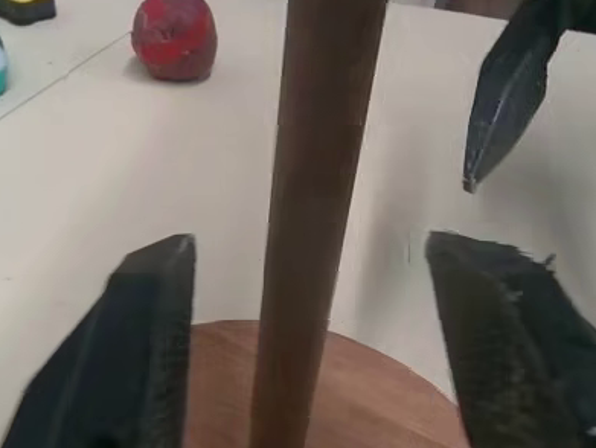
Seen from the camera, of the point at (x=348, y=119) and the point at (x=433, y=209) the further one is the point at (x=433, y=209).
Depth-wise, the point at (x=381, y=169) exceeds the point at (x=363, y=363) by 129 mm.
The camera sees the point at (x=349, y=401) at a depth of 191 mm.
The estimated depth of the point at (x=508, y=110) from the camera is 177 mm.
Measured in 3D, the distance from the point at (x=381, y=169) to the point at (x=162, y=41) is 157 mm.
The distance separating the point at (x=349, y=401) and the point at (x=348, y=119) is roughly 130 mm.
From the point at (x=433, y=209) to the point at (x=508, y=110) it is 132 mm.
